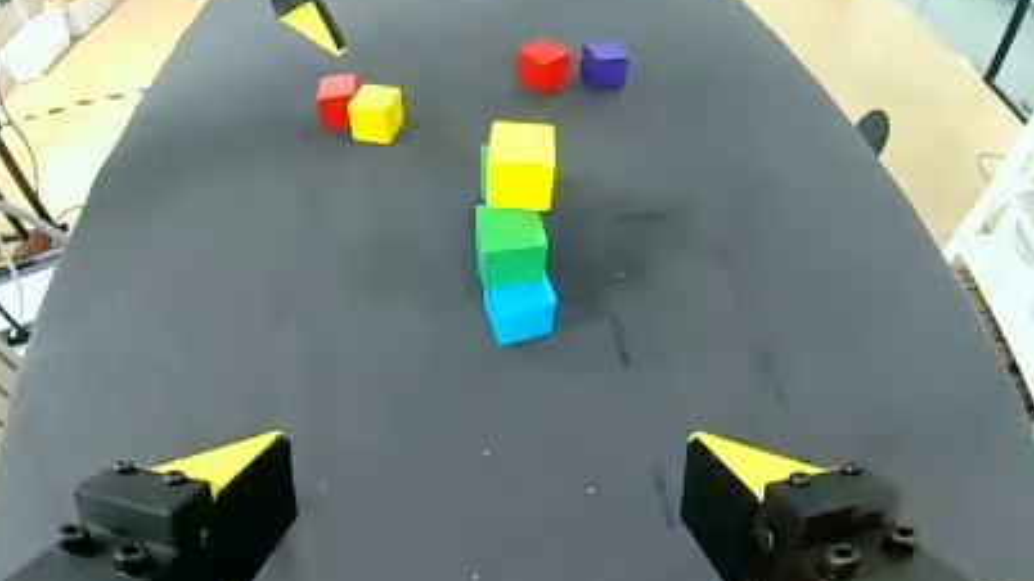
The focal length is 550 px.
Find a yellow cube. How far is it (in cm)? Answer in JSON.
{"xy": [523, 147], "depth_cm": 24.8}
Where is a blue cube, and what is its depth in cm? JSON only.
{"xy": [523, 309], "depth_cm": 26.4}
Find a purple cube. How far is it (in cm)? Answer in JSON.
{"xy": [603, 57], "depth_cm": 42.1}
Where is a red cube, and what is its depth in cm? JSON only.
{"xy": [546, 62], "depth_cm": 41.2}
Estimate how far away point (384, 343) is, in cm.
28.0
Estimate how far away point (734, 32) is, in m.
0.54
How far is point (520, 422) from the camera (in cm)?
25.5
